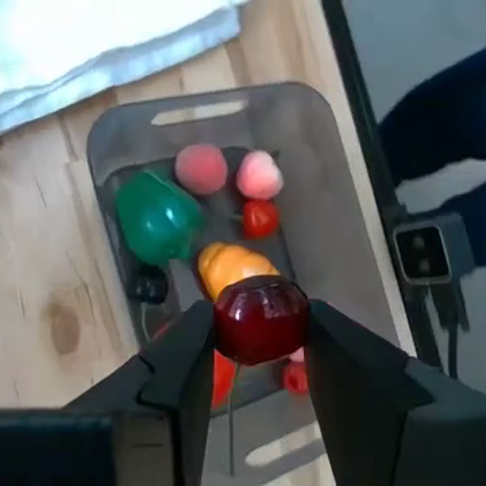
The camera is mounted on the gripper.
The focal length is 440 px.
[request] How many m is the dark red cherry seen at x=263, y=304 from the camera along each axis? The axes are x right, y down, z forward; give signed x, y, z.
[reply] (0.009, 0.013, 0.099)
